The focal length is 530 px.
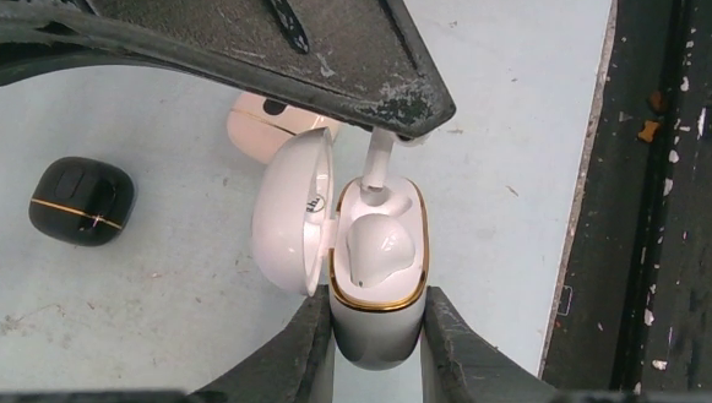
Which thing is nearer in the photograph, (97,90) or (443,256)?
(443,256)

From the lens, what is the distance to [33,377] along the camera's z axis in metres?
0.271

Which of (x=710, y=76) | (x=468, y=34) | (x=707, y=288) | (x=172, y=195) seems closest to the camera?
(x=707, y=288)

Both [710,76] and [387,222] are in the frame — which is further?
[710,76]

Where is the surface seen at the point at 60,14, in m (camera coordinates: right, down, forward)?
(-0.053, -0.034, 0.101)

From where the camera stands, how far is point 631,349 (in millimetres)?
190

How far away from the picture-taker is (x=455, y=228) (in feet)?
0.746

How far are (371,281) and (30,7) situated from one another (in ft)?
0.262

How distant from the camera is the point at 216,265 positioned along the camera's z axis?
0.259 metres

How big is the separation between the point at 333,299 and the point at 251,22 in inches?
2.39

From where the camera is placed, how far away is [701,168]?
0.200 m

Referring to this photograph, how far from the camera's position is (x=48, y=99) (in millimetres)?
337

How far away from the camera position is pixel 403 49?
119 mm

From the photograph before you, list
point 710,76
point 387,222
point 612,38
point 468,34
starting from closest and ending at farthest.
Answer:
point 387,222, point 710,76, point 612,38, point 468,34

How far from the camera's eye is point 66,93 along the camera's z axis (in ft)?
1.094

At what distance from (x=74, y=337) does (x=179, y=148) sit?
0.110 meters

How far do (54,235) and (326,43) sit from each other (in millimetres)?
224

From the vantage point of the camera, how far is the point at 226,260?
10.18 inches

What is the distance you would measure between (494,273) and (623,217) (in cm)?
5.8

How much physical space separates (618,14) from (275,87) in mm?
198

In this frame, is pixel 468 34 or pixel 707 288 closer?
pixel 707 288

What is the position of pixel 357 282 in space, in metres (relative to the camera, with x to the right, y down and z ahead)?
(0.000, 0.017, 0.110)

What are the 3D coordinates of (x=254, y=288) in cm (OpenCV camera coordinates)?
(-4.7, 4.1, 24.8)
